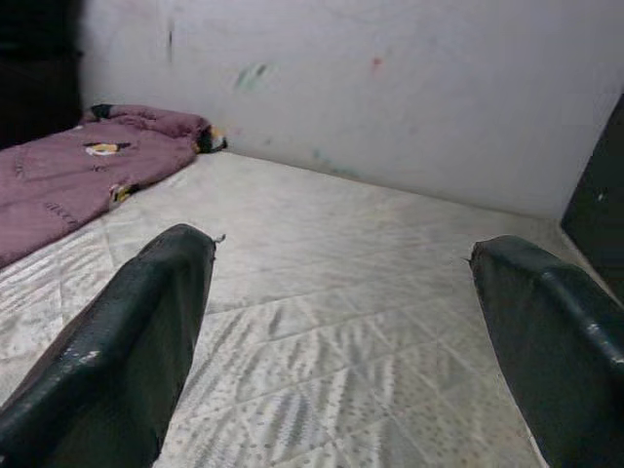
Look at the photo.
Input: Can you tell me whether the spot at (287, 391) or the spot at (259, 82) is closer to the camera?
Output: the spot at (287, 391)
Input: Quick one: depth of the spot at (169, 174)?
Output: 120.8 centimetres
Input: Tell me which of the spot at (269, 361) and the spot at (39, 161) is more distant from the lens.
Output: the spot at (39, 161)
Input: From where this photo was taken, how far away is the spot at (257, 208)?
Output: 109.8 centimetres
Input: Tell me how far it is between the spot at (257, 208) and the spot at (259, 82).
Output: 52.5 centimetres
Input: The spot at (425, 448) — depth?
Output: 53.0 centimetres
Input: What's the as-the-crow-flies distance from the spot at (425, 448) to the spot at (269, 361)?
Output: 25.2 centimetres
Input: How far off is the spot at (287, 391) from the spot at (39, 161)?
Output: 99.8 centimetres
